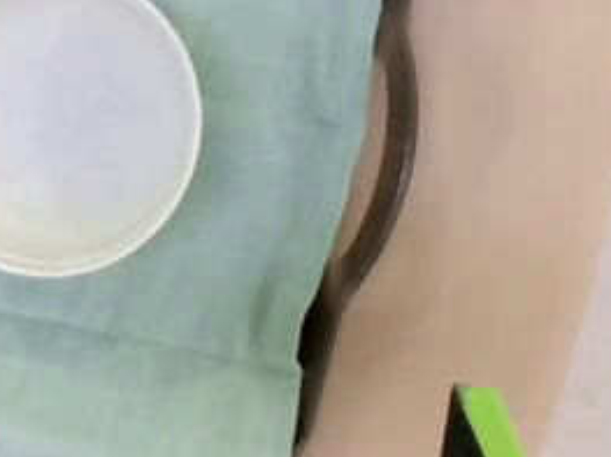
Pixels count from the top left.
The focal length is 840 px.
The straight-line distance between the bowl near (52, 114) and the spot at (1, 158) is 1.1 inches.
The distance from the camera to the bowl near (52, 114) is 13.1 inches.
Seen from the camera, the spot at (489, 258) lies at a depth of 14.6 inches.
